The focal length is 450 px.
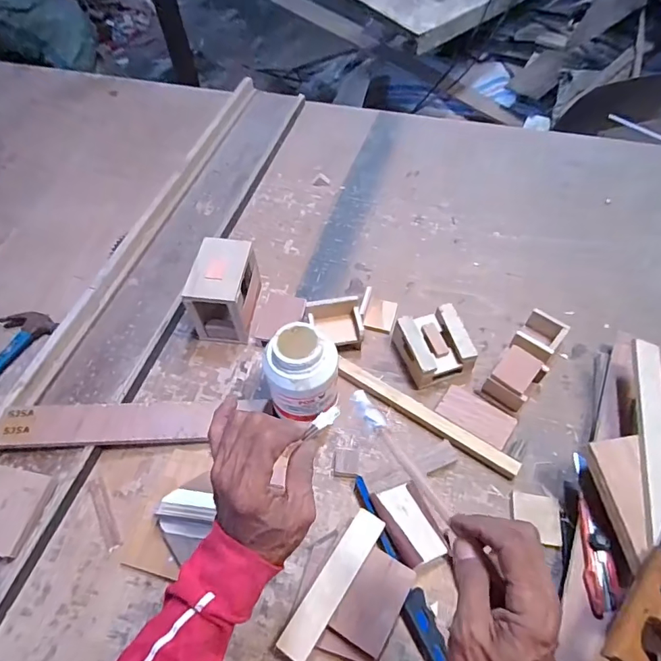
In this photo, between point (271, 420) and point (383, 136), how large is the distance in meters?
0.878

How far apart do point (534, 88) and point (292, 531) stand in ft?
5.989

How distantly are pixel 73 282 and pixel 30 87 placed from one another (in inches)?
28.60

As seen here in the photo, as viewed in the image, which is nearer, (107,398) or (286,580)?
(286,580)

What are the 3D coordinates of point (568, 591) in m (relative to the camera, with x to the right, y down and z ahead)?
(0.273, 0.300, 0.494)

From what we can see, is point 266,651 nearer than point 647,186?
Yes

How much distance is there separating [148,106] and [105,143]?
194 millimetres

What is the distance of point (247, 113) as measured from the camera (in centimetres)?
106.5

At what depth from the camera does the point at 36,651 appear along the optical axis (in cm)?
49.1

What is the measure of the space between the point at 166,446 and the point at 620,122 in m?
1.165

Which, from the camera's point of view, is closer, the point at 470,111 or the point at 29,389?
the point at 29,389

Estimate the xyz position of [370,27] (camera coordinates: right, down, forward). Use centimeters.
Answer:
(17.8, -134.4, 209.8)

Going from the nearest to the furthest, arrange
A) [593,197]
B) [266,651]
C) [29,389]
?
[266,651] < [29,389] < [593,197]

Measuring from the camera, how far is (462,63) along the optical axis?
1.606m

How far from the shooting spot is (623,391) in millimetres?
629

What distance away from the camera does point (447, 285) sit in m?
0.799

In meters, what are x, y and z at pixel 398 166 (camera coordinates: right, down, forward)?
(0.145, -0.345, 0.977)

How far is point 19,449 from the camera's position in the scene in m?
0.618

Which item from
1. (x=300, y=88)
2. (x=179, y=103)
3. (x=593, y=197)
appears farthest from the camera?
(x=300, y=88)

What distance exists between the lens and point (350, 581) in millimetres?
497

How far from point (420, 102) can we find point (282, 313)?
129.6 cm

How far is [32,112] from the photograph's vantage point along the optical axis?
1.115 metres

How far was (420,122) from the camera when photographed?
1069mm
